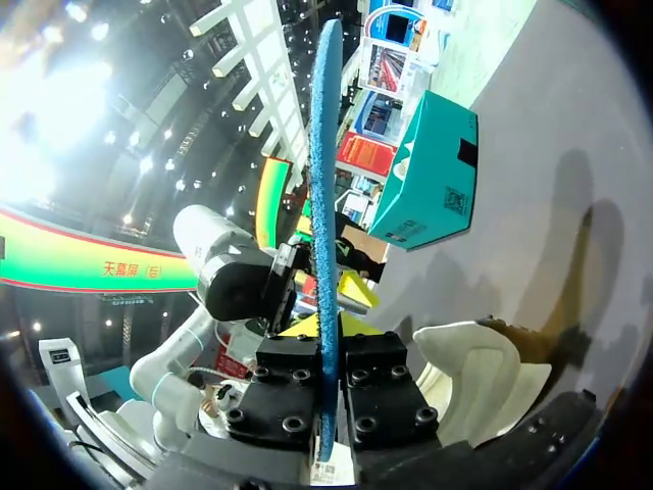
Question: What's the depth to the insole @ 325,204? Report lengths in cm.
Answer: 7

Question: What's nearer the camera in this picture, pixel 298,111 or the shoe @ 481,378?
Answer: shoe @ 481,378

Question: What distance is there between pixel 168,372 and the shoe @ 481,378? Report lengths in cm.
Answer: 60

